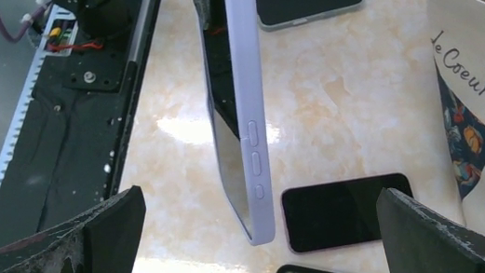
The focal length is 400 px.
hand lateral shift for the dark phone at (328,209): Right by 6.5 centimetres.
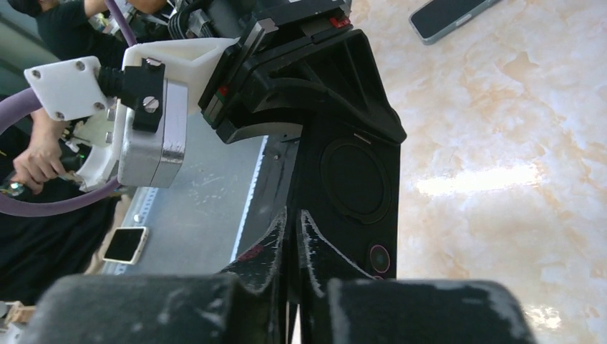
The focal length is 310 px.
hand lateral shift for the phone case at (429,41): Right by 17.5 centimetres.
